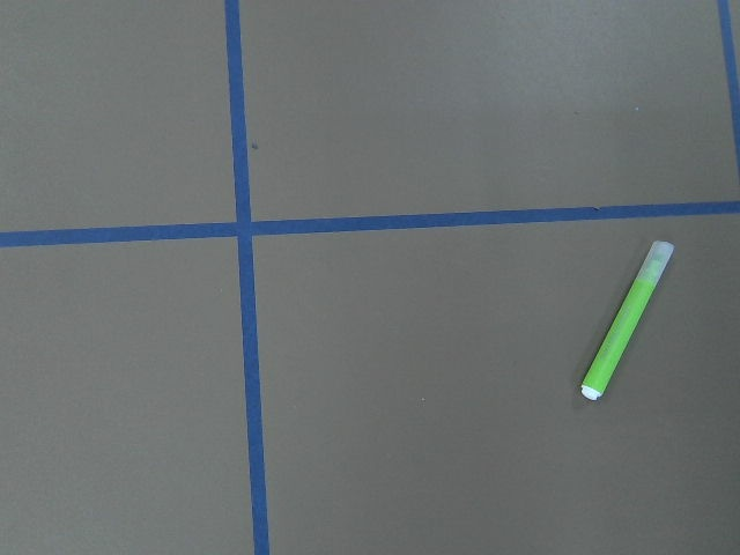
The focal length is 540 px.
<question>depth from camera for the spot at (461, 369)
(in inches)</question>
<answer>I'd say 15.5 inches.</answer>
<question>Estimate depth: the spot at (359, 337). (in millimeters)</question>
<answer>That's 385 millimeters.</answer>
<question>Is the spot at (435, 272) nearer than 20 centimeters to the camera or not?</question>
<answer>No</answer>
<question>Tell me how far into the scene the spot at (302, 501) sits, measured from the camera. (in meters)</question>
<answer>0.371 meters from the camera.</answer>
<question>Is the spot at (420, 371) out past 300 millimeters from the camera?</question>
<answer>Yes</answer>
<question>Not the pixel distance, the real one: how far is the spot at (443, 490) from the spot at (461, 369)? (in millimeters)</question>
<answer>Close to 87 millimeters.</answer>
